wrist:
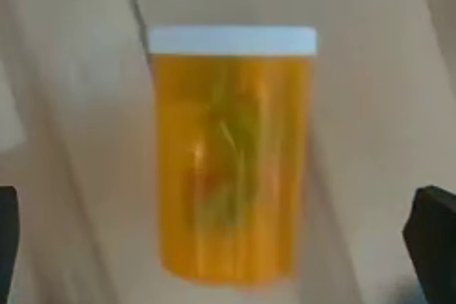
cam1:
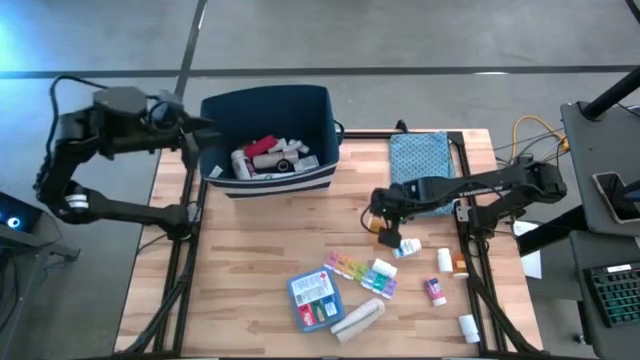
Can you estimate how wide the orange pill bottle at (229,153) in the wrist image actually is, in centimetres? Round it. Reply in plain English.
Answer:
For the orange pill bottle at (229,153) in the wrist image, the width is 4 cm.
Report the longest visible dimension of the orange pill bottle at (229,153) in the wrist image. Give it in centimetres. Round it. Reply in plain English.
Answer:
At full length, the orange pill bottle at (229,153) in the wrist image measures close to 7 cm.
